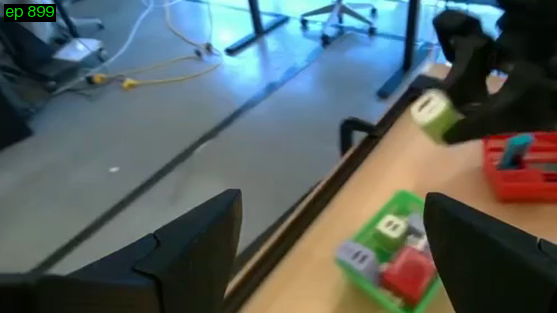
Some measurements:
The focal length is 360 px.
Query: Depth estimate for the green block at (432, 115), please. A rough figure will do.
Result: 1 foot.
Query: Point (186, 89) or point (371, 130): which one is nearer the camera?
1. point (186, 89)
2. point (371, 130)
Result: 2. point (371, 130)
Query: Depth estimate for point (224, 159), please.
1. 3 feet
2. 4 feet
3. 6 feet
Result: 3. 6 feet
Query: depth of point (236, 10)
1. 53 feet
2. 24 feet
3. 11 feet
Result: 3. 11 feet
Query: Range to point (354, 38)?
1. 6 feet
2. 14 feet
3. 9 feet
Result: 3. 9 feet
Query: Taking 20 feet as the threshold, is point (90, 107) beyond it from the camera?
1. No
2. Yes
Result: 1. No
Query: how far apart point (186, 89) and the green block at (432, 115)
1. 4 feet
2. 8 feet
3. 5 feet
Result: 2. 8 feet
